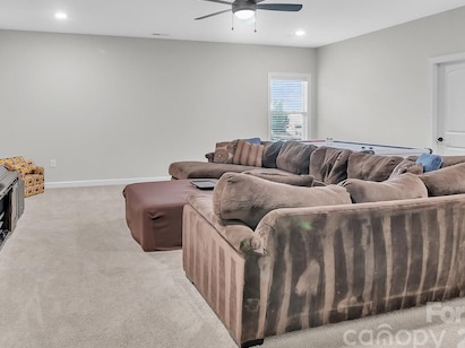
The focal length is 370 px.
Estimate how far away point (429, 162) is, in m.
2.766
